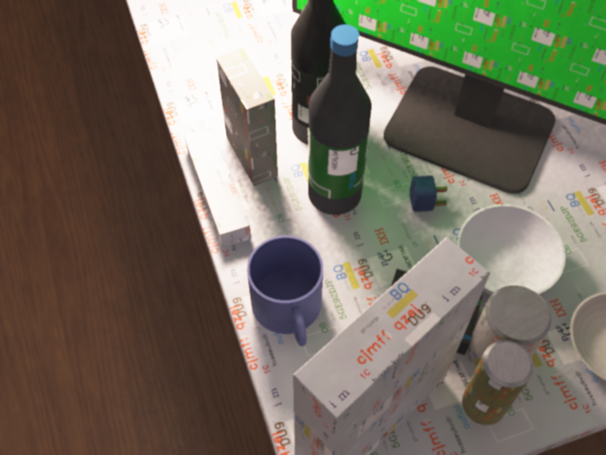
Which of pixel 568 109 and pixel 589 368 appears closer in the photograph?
pixel 589 368

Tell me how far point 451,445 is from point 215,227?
1.349 feet

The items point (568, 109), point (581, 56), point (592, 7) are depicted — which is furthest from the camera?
point (568, 109)

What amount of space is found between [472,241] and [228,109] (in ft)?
1.212

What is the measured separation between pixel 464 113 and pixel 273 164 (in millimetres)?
294

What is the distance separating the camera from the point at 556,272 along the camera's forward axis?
3.281 feet

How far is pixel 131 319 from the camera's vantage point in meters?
1.821

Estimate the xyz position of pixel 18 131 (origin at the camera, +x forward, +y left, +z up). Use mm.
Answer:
(2108, 759, 256)

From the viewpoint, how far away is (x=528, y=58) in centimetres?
100.3

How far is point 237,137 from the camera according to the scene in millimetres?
1085

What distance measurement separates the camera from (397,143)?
44.81 inches

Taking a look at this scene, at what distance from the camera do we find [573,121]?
3.848 ft

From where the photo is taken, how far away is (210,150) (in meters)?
1.099

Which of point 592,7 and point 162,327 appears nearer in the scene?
point 592,7

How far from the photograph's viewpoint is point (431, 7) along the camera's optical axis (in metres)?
1.011

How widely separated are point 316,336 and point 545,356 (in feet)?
0.934

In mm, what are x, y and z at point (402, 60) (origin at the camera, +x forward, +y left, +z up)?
(1236, -156, 261)
